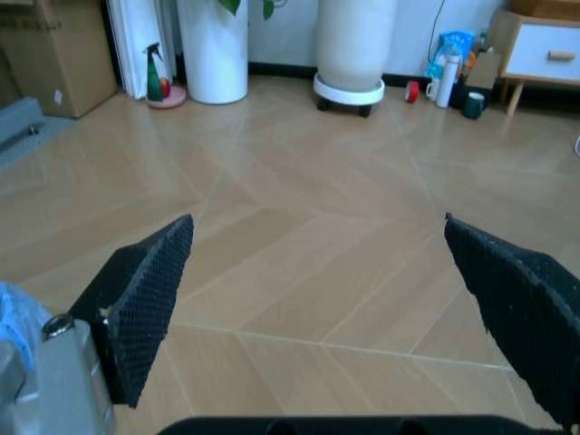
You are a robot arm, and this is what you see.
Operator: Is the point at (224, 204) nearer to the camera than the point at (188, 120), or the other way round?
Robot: point at (224, 204)
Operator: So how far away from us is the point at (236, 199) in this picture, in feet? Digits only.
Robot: 3.4
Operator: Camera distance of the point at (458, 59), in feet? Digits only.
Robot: 5.3
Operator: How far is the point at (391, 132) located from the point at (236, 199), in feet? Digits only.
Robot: 2.8
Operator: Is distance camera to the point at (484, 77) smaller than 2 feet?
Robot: No.
